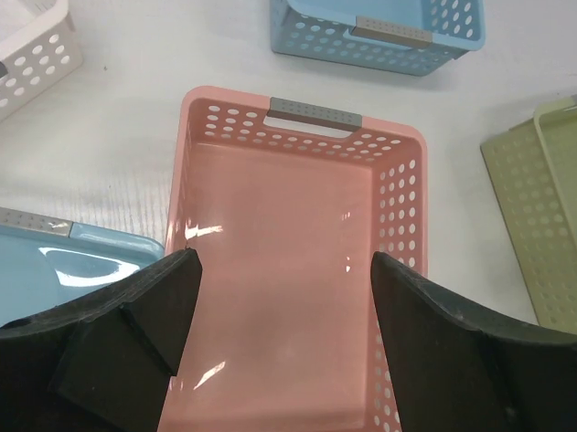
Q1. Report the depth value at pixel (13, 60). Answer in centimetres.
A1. 24.7

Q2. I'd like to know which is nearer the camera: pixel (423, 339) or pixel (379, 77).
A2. pixel (423, 339)

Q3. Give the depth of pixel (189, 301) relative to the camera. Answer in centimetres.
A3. 13.7

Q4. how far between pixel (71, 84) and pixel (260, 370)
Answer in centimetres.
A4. 31.2

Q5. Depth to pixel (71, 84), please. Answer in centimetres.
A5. 32.2

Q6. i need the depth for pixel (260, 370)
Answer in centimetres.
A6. 33.2

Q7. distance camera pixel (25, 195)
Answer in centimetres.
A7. 30.1

